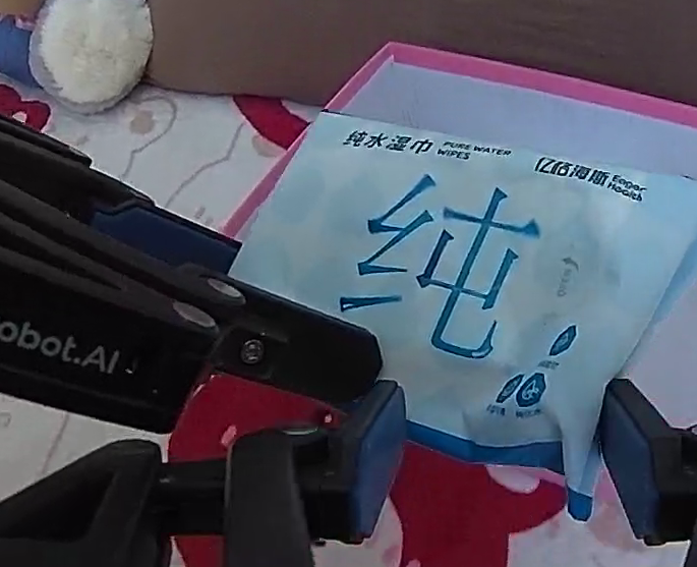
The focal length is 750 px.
As far as I can tell, point 488,35 is 491 mm from the camera.
As the crow flies, point 481,548 to point 488,35 is 330 mm.
Straight-line distance, point 144,36 to point 277,306: 617 mm.
